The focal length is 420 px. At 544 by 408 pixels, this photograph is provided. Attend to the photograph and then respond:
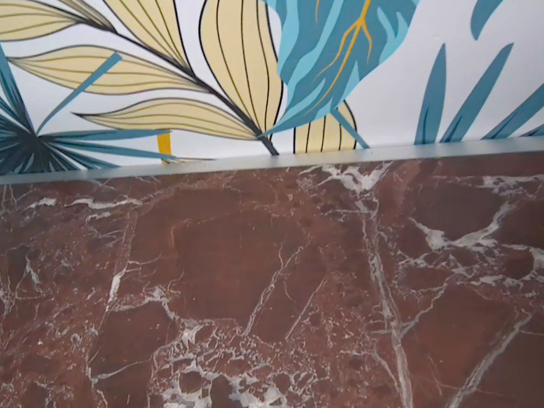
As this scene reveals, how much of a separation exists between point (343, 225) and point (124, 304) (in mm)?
253

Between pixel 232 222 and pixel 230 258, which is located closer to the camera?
pixel 230 258

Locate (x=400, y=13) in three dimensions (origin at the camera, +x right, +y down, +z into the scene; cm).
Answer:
(11.2, -15.7, 41.4)

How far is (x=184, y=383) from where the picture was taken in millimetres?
379

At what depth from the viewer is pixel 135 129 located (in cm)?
56.5

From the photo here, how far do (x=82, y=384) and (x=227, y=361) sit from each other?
0.16 m

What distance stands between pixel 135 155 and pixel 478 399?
493 mm

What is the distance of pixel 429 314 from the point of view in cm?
37.2

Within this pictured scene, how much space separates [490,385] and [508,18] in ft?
0.95

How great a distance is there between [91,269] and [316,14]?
363mm

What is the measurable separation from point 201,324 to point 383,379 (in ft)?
0.59

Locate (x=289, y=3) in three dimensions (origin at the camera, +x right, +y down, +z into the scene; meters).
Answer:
(0.013, -0.172, 0.419)

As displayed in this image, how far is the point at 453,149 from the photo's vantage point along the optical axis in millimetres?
485

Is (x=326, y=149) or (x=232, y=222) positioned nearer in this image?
(x=232, y=222)

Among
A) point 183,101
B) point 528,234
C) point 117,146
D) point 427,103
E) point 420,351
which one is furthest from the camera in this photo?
point 117,146

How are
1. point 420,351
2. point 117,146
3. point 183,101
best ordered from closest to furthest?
point 420,351 → point 183,101 → point 117,146

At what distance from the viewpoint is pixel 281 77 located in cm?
47.8

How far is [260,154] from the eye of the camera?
0.56 meters

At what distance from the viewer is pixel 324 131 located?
52.3 centimetres

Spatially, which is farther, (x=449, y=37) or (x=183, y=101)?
(x=183, y=101)

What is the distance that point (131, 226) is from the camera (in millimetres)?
521

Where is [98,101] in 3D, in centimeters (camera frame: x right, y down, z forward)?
(-22.6, -12.2, 53.7)

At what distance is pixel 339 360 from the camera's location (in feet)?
1.19
